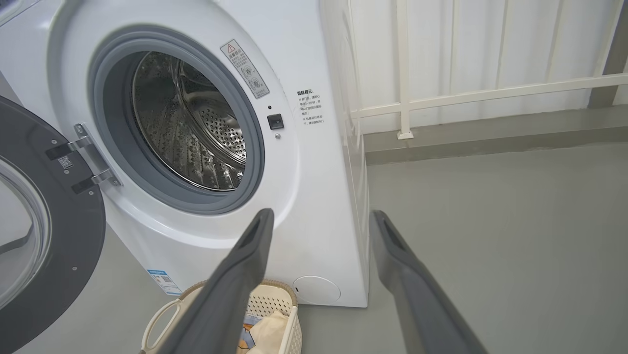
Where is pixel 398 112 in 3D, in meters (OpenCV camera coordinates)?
(0.375, -0.285, 1.061)

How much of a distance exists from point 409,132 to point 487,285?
0.731 metres

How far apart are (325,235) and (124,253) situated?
923 millimetres

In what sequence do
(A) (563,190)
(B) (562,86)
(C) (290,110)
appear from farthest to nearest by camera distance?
1. (B) (562,86)
2. (A) (563,190)
3. (C) (290,110)

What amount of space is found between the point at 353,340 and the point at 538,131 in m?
1.067

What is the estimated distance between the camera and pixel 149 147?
523mm

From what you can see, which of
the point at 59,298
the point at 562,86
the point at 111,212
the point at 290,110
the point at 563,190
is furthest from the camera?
the point at 562,86

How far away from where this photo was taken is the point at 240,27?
297 mm

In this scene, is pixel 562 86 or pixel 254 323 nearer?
pixel 254 323

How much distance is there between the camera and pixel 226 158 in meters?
0.651

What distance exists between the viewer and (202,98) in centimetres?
67.5

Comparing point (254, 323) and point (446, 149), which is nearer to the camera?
point (254, 323)

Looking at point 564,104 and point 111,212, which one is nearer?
point 111,212

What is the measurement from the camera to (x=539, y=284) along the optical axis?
1.627 feet

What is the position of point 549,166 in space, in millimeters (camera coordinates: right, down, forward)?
(861, -38, 844)

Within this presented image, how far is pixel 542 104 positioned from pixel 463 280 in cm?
99.6

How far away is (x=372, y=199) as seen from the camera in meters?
0.895

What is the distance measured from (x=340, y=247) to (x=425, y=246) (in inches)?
13.58

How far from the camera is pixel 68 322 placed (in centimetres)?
68.1

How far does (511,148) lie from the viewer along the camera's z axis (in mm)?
978

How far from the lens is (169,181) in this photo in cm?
52.3

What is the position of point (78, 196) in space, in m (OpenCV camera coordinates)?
(-0.444, 0.037, 0.432)

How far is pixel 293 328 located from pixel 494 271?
48.1 cm
